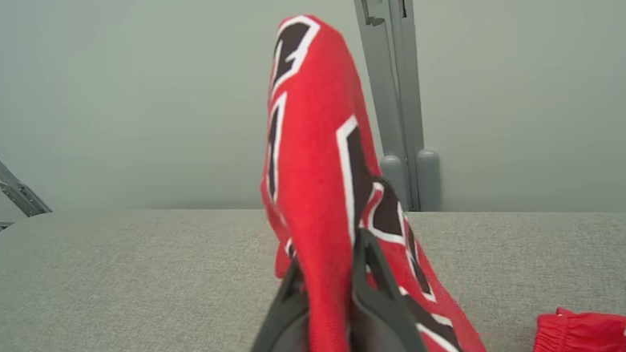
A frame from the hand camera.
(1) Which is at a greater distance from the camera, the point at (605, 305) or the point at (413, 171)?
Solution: The point at (413, 171)
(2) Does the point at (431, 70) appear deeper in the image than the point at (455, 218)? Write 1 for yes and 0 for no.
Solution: 1
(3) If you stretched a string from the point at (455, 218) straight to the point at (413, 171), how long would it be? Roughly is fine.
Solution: Around 25 centimeters
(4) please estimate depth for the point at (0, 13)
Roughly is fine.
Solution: Around 61 centimeters
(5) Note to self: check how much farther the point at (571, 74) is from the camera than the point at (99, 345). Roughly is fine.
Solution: Around 13 centimeters
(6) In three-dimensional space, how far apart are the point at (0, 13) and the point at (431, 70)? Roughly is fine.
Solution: Around 64 centimeters
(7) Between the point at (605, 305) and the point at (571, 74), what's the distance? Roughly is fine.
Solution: Around 32 centimeters
